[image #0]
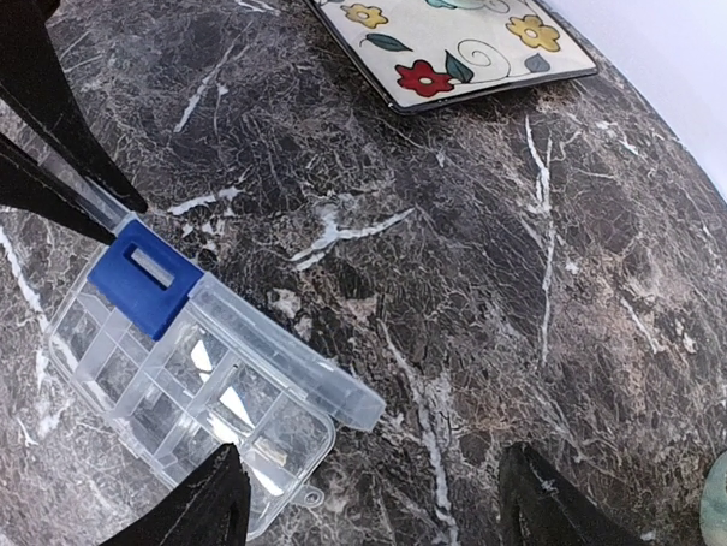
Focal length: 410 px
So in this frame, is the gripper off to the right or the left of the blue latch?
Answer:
Right.
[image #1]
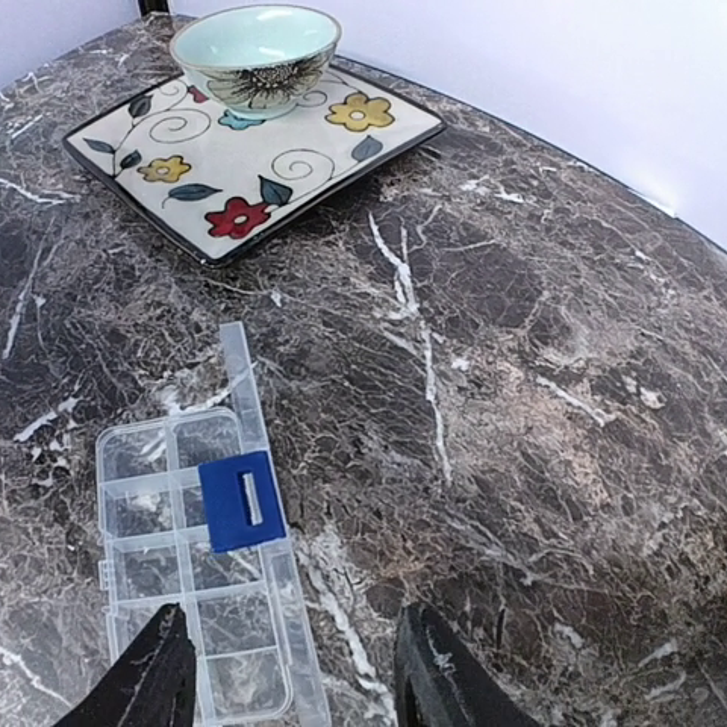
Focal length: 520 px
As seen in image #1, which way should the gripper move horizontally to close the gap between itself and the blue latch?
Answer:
Left.
